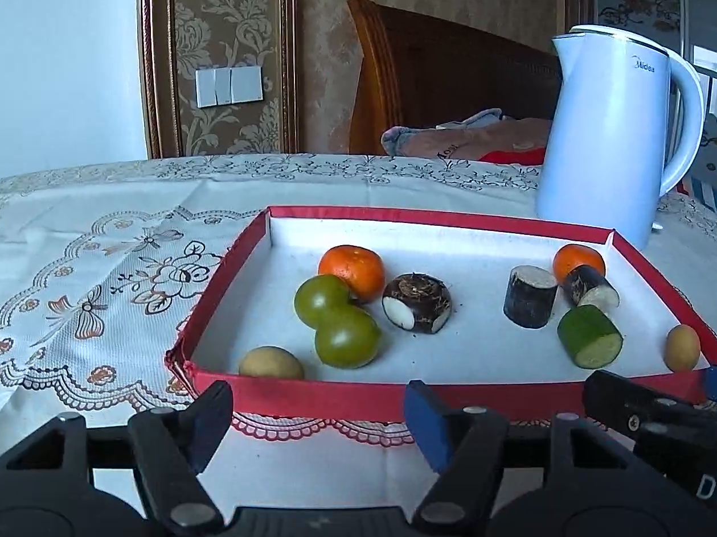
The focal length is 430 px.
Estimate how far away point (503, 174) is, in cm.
57.9
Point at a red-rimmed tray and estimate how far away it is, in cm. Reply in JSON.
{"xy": [221, 284], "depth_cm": 25.6}
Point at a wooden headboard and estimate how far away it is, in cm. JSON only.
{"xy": [426, 79], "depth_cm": 124.3}
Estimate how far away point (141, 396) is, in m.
0.208
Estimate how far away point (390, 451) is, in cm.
18.0
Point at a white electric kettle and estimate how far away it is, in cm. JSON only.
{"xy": [614, 135], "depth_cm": 33.2}
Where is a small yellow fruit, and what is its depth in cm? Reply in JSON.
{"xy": [269, 363], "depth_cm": 19.6}
